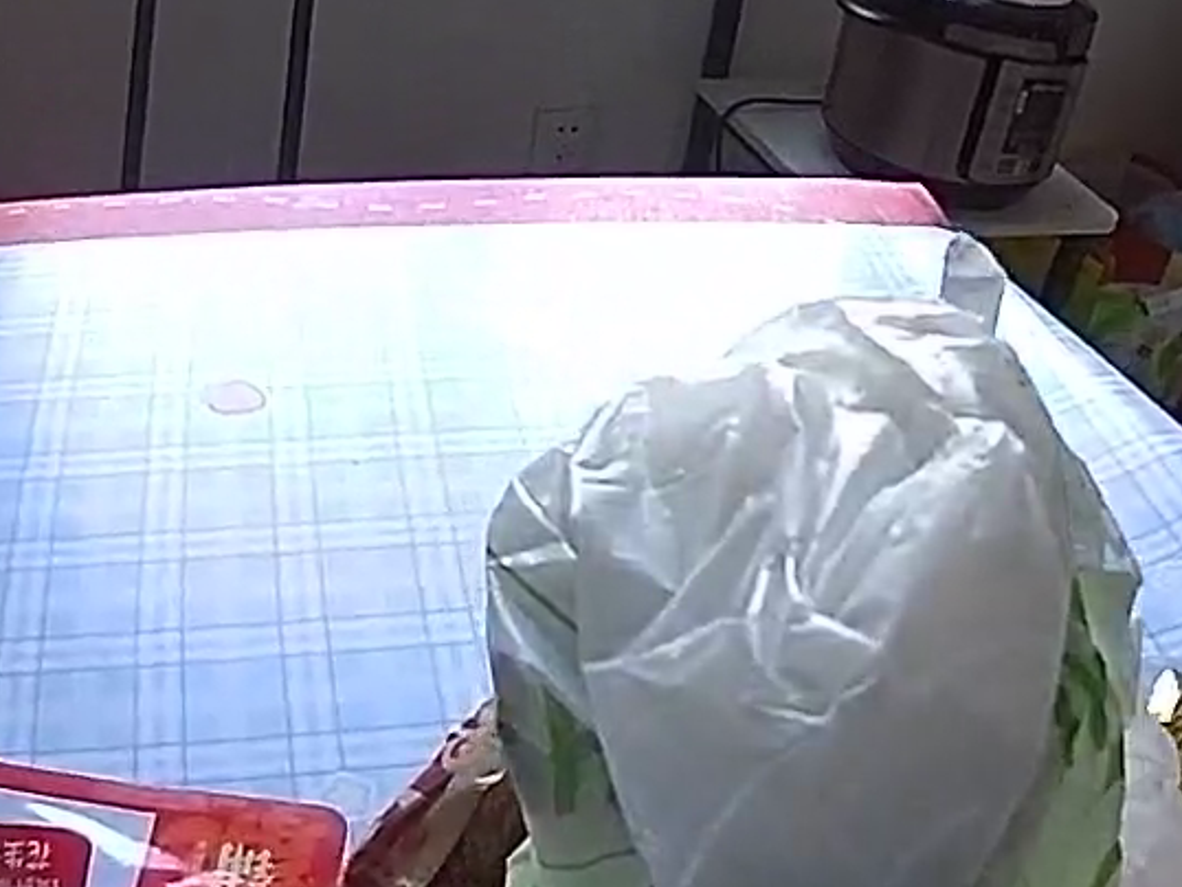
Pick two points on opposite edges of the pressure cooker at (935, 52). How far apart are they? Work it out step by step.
Real span ≈ 25.7 cm
Edges: (843, 23), (1075, 98)
Apparent span = √((1075 − 843)² + (98 − 23)²) = 244 px
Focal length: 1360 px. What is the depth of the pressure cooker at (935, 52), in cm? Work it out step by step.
Depth = focal length × real span ÷ apparent span = 1360 × 25.7 ÷ 244 = 143.2 cm
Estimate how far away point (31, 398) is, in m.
0.49
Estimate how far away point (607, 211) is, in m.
0.69
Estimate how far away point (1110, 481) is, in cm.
58.5
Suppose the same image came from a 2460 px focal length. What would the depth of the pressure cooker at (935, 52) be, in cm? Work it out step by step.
Depth = focal length × real span ÷ apparent span = 2460 × 25.7 ÷ 244 = 259.1 cm
